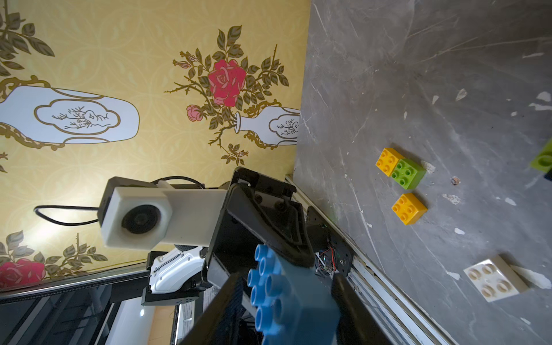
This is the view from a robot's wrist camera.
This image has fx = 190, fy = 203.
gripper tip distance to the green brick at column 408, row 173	10 inches
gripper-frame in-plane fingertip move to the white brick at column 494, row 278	right by 9 inches, then down by 4 inches
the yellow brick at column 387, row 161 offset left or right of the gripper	right by 7 inches
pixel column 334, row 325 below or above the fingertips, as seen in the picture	below
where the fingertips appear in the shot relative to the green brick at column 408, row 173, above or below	below
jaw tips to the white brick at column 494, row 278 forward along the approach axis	3 inches
